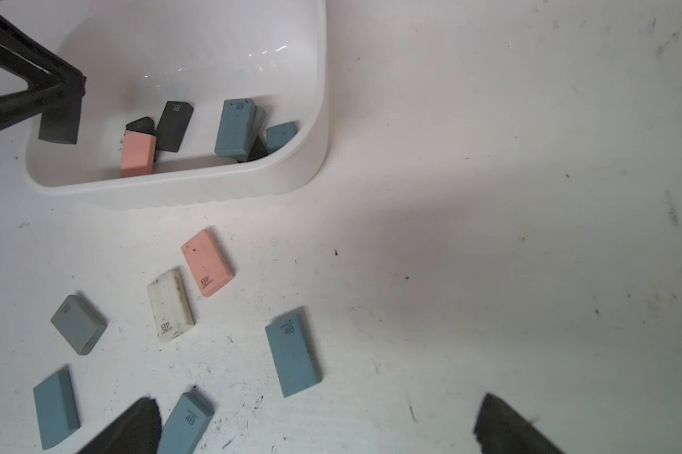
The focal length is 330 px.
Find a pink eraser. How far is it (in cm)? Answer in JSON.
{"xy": [206, 262], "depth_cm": 25.1}
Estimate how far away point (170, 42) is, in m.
0.30
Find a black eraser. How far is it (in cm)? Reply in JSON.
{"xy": [176, 114], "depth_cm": 30.2}
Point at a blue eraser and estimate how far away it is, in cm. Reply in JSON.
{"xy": [186, 424], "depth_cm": 21.8}
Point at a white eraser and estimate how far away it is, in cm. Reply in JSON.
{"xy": [167, 294], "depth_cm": 25.1}
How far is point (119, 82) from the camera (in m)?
0.33
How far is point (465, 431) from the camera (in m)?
0.19
